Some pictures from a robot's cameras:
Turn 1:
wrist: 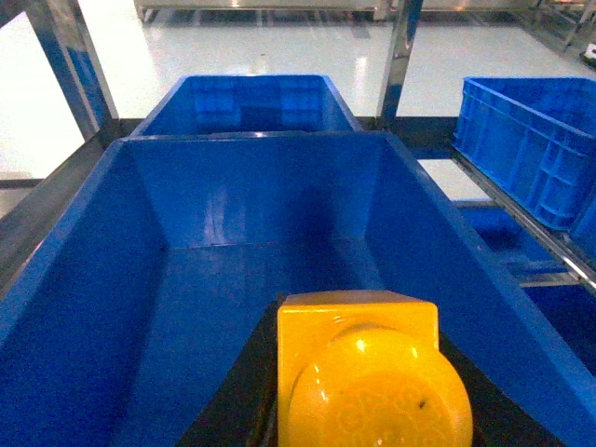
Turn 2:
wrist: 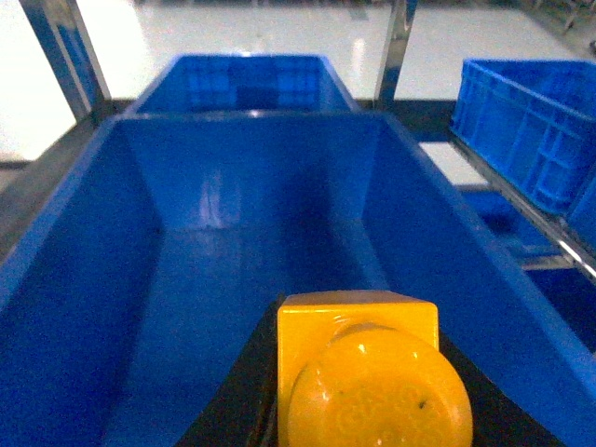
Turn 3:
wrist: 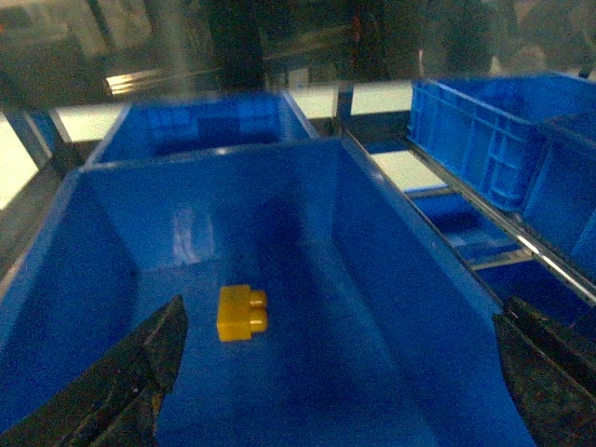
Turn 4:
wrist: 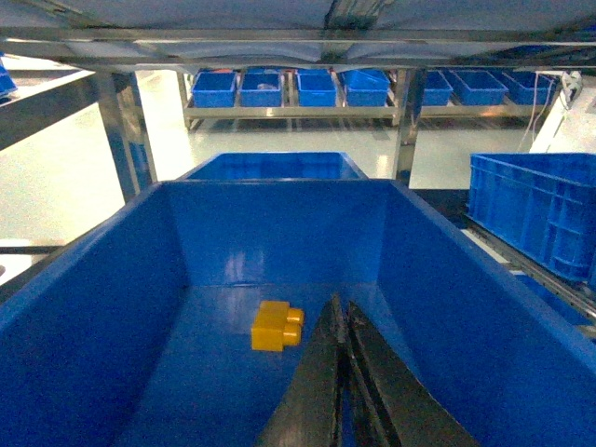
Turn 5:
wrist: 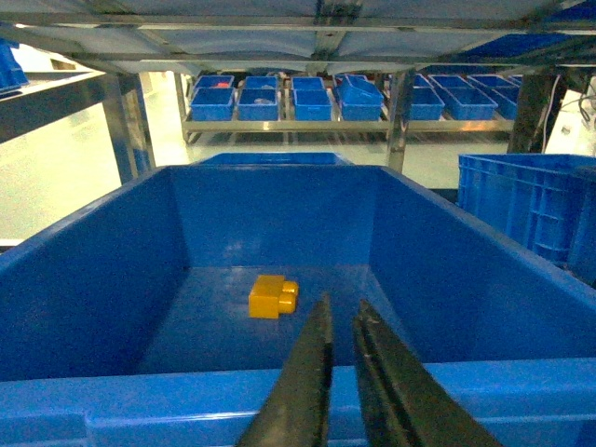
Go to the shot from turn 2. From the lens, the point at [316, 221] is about 0.576 meters away.
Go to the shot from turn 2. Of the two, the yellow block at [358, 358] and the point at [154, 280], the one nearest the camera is the yellow block at [358, 358].
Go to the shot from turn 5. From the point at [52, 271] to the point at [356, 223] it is 0.436 meters.
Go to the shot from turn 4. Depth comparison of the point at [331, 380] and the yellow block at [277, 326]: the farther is the yellow block at [277, 326].
